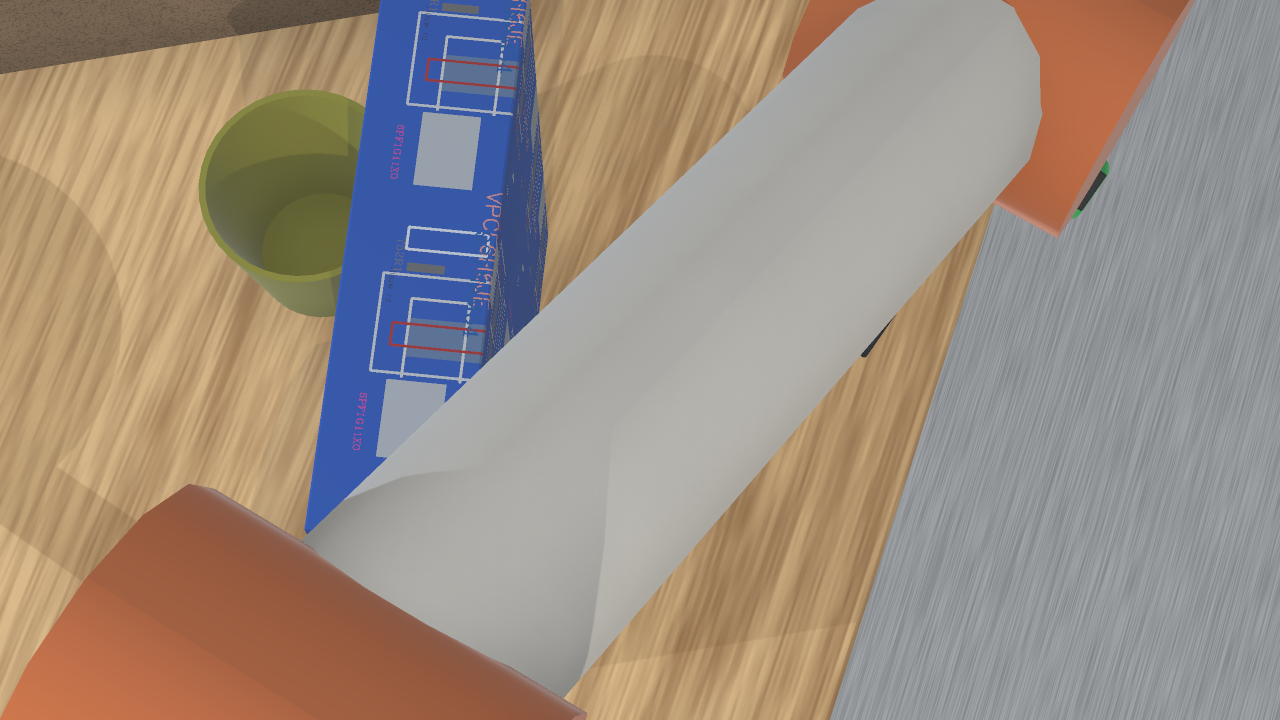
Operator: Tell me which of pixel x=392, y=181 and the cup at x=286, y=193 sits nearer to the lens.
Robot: Pixel x=392, y=181 is the nearer one.
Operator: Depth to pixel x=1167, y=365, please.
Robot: That's 2.01 metres.
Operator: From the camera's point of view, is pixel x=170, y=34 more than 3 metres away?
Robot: No
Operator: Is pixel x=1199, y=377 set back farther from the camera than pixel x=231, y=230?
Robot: Yes
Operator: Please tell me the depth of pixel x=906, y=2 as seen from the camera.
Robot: Estimated at 0.69 metres.
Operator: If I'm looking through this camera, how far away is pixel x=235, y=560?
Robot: The camera is 0.50 metres from pixel x=235, y=560.
